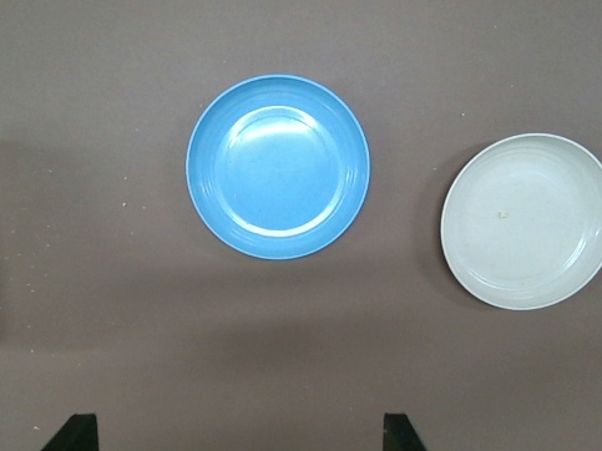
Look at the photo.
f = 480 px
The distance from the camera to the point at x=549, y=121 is 22.1 inches.
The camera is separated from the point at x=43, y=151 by 20.9 inches.
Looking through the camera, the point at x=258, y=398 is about 23.0 inches away.
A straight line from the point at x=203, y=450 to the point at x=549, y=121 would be 22.3 inches long.
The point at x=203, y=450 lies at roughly 23.2 inches from the camera.
